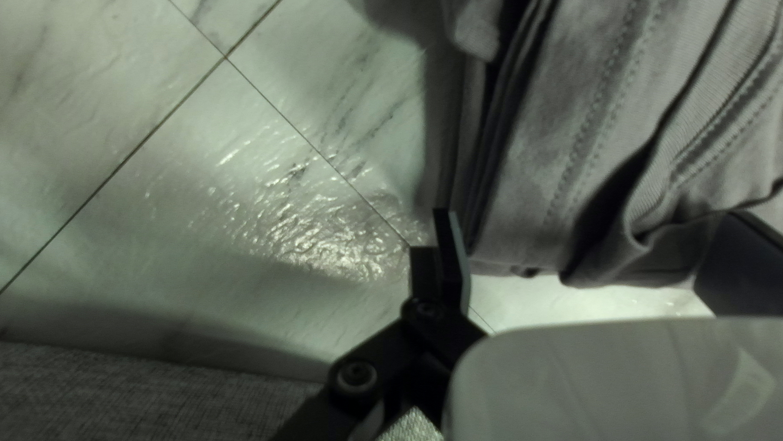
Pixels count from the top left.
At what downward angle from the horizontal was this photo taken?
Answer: 70 deg
